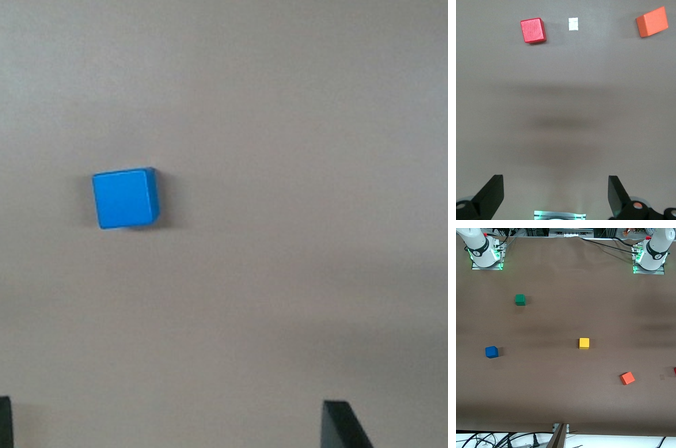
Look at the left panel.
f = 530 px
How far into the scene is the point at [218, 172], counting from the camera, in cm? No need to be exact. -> 51 cm
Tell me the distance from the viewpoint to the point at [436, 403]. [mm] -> 543 mm
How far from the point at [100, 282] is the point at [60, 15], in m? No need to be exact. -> 0.26 m
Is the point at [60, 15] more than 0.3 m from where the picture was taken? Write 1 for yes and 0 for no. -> 1
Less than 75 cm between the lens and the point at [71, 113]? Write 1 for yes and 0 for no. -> 1
